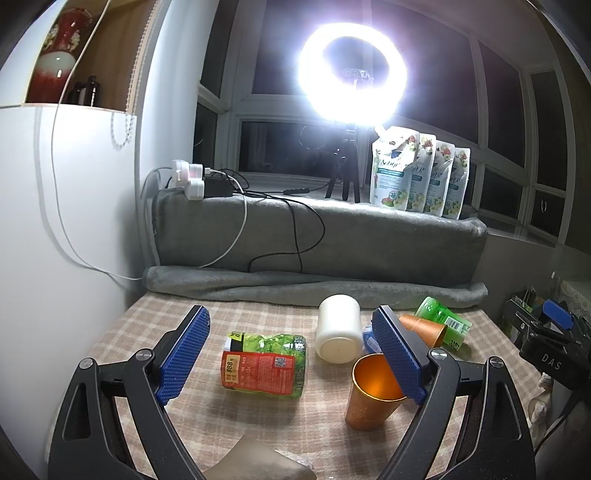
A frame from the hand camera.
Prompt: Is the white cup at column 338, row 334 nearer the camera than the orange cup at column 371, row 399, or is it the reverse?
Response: orange cup

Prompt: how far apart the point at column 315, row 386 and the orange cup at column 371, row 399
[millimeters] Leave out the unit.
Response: 123

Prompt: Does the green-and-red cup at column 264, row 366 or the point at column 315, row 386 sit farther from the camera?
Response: point at column 315, row 386

